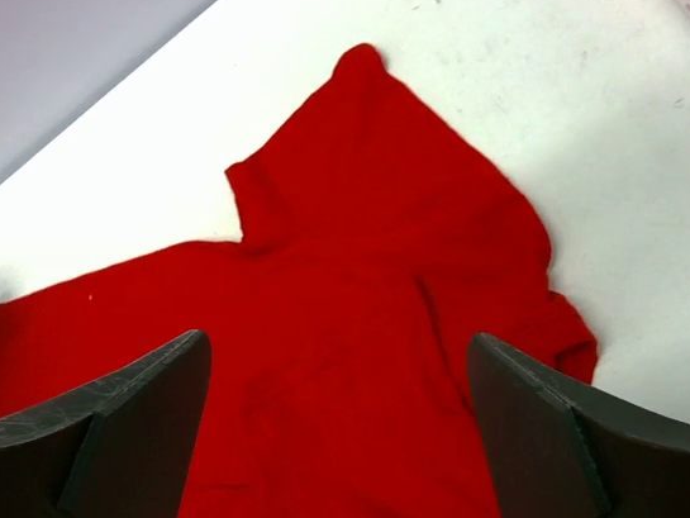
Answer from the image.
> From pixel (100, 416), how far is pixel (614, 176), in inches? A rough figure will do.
12in.
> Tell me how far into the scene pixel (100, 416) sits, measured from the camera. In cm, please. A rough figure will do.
8cm.
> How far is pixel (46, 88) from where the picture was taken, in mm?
542mm.
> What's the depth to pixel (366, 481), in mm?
315mm.
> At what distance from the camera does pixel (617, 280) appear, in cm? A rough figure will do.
28cm.
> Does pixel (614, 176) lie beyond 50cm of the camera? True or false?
False.
